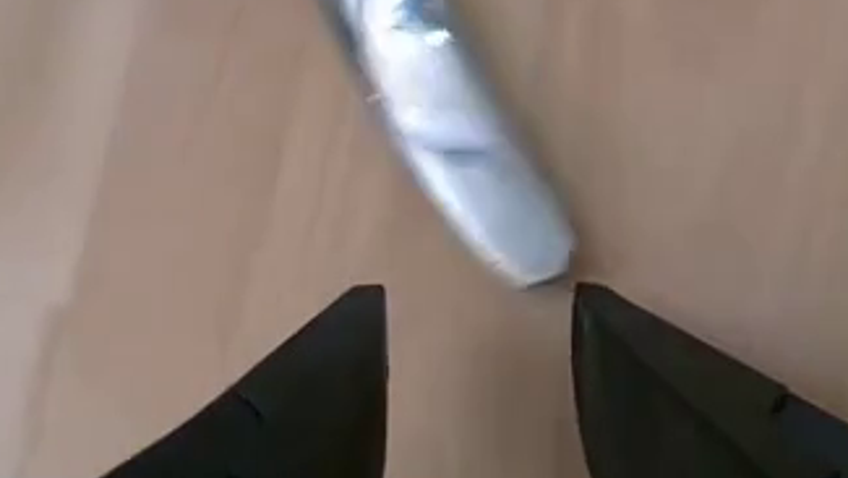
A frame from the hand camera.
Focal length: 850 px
Query: Determine the left-right offset of the knife at pixel (473, 168) from the fingertips. Tell me briefly.
Result: Maybe 0.001 metres left.
Query: How far away from the viewer does the knife at pixel (473, 168) sit? Answer in a sentence.
Result: It's about 0.120 metres away.
